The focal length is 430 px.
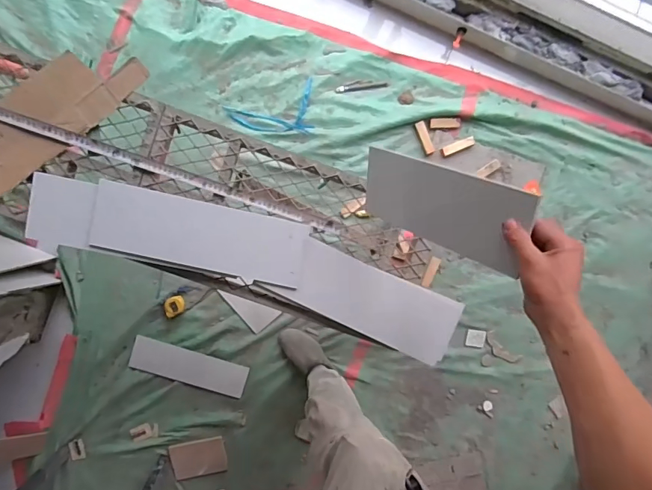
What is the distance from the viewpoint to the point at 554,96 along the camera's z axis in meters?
1.548

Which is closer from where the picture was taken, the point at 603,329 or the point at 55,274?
the point at 55,274

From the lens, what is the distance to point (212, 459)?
4.796 feet

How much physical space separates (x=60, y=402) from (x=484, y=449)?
1.527 meters

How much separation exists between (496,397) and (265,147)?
128.1 cm

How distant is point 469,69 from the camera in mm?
1528

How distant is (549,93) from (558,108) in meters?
0.061

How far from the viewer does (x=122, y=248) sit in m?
0.799

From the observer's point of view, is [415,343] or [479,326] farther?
[479,326]

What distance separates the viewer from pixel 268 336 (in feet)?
4.762

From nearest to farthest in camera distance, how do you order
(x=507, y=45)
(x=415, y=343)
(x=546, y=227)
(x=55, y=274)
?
(x=546, y=227) → (x=415, y=343) → (x=55, y=274) → (x=507, y=45)

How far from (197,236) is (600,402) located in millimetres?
680

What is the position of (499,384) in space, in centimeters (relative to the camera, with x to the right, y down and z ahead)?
(62.3, 51.0, 157.1)

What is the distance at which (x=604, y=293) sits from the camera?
1.611 metres

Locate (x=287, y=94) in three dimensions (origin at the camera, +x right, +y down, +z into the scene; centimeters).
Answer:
(-13.3, -49.0, 146.3)

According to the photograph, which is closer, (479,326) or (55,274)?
(55,274)

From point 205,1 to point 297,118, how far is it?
0.471 meters

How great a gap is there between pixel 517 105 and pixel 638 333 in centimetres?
94.4

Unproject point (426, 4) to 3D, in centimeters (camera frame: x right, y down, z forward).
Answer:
(30.5, -74.1, 143.1)

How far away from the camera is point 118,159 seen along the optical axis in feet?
2.684

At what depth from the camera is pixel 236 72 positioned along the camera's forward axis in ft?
4.725

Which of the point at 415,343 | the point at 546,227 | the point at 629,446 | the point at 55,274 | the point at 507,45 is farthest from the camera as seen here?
the point at 507,45

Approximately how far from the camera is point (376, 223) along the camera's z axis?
0.883 meters
